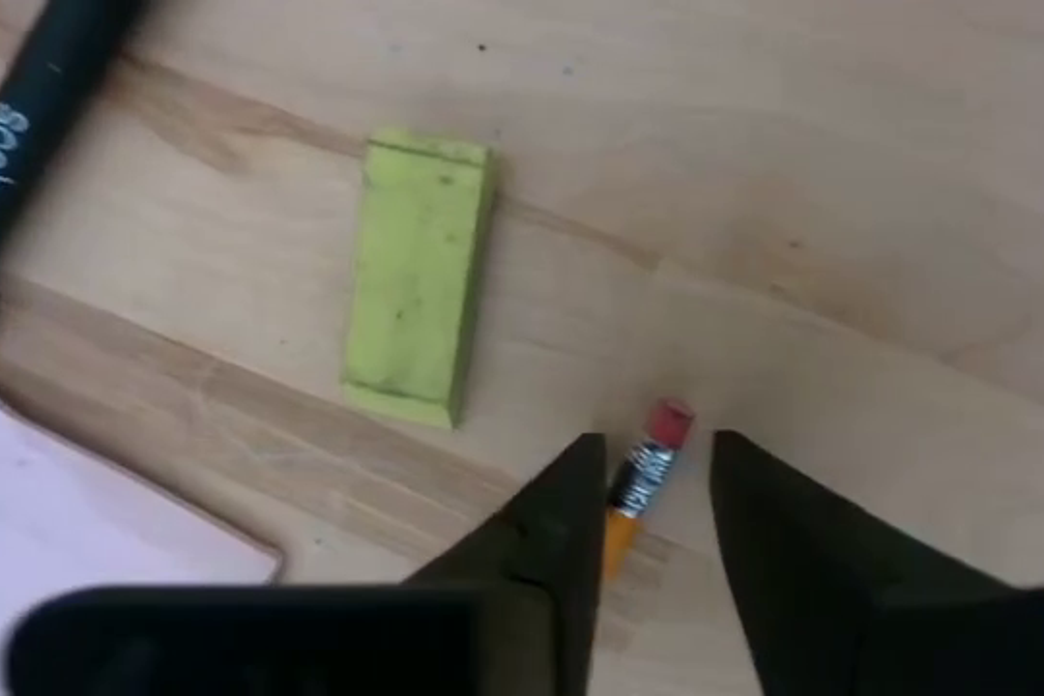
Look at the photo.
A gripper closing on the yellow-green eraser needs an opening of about 0.017 m.
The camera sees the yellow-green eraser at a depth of 0.086 m.
